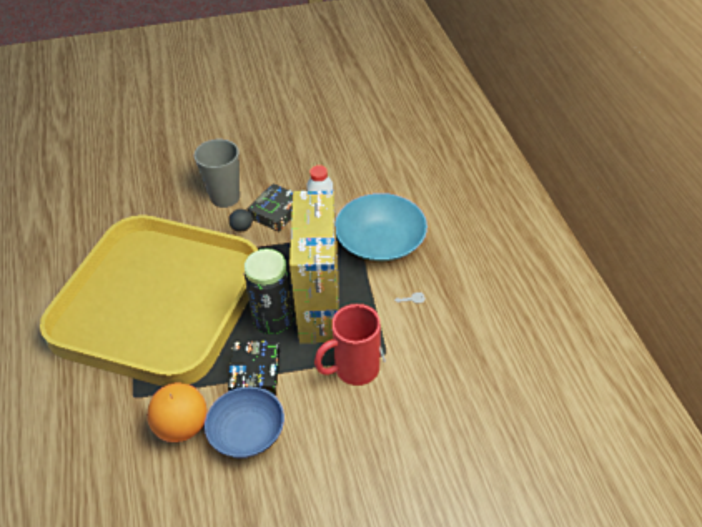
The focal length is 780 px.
Operator: Depth check: which is nearer the camera, the jar at column 268, row 291 or the bowl at column 381, row 226?
Robot: jar
Operator: Depth check: which is nearer the camera, the box at column 273, row 208 or the point at column 296, row 481?
Robot: point at column 296, row 481
Operator: Depth check: which is nearer the camera, the mug at column 353, row 354 or the point at column 155, row 192?
Robot: mug at column 353, row 354
Operator: Depth check: which is nearer the camera, the point at column 420, row 140 or the point at column 207, row 434?
Robot: point at column 207, row 434
Operator: Depth check: which is nearer the camera, the point at column 326, row 283 or the point at column 132, row 113?
Robot: point at column 326, row 283
Operator: How far apart are the box at column 273, row 208 and the bowl at column 381, row 226 in real space, point to point? Report lengths in centimeters. Leave out the unit.
Robot: 20.0
Operator: How far does the point at column 579, row 489 lie from the point of view of this shot? Report lengths in centimeters. Leave out the unit.
Robot: 108.5
Operator: what is distance between the mug at column 353, row 354 and the jar at column 268, row 291
Report lengths in centimeters. Leave out the unit.
Robot: 16.3
